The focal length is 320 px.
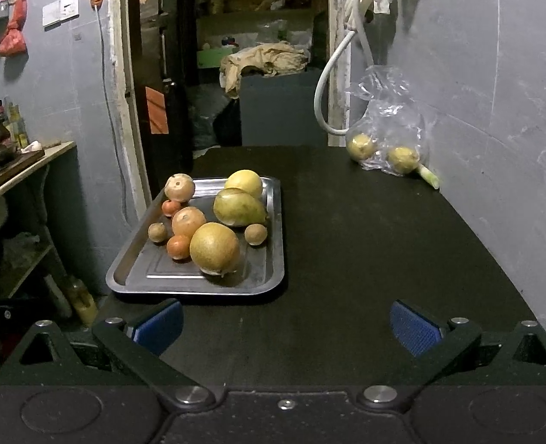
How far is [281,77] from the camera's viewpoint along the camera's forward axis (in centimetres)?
127.0

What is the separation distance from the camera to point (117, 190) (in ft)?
3.683

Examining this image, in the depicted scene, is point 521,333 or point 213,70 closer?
point 521,333

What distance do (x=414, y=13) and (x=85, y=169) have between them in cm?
119.0

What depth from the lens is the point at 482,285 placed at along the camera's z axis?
0.313m

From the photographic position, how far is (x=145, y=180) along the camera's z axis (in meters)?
1.160

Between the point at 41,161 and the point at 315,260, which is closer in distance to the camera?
the point at 315,260

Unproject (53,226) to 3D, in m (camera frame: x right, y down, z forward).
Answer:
(-0.982, 0.016, 1.198)

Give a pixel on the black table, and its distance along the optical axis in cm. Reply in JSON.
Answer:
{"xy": [369, 272], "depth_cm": 35.3}

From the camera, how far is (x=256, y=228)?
40.0cm

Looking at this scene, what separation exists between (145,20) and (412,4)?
61.04 inches

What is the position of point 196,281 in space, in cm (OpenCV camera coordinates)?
(-8.5, 6.6, 35.0)

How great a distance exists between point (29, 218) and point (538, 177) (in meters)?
1.493

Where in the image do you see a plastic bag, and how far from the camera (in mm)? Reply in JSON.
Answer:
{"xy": [386, 117], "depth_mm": 581}

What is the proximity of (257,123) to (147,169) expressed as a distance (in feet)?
1.698

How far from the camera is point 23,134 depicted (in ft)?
3.216

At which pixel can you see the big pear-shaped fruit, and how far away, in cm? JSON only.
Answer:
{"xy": [238, 208], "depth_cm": 42.0}

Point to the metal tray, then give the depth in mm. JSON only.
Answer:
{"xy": [129, 272], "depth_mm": 362}

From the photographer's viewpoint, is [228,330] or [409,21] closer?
[228,330]

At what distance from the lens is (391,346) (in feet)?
0.847

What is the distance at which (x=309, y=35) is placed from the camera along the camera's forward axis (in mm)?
1944
